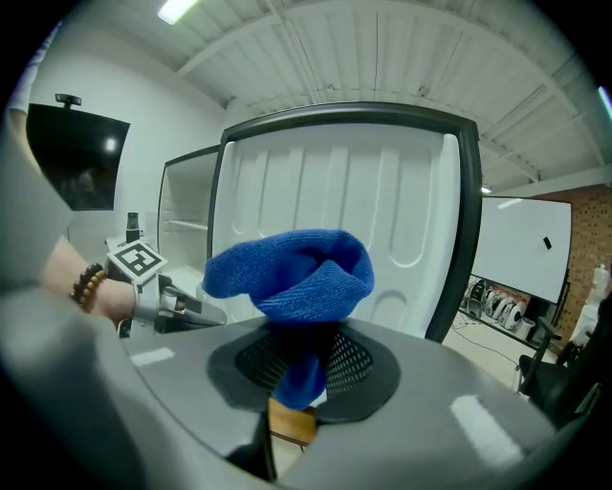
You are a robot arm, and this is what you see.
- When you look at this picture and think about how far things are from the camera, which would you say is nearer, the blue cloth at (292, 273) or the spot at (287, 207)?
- The blue cloth at (292, 273)
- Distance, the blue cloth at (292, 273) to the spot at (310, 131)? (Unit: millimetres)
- 198 mm
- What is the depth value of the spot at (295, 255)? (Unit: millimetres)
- 76 mm
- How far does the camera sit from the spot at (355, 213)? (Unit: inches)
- 6.6 in
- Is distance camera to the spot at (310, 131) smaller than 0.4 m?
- Yes
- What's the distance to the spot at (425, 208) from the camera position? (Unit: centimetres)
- 13.9 cm
